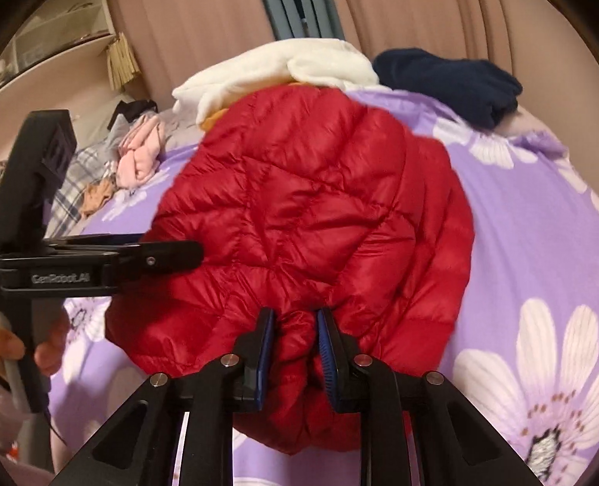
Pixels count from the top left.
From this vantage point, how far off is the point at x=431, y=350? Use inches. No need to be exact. Around 4 inches.
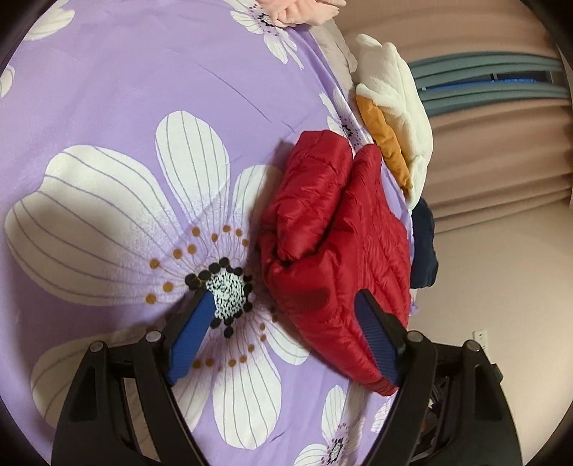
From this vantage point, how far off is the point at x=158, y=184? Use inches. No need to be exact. Around 4 inches.
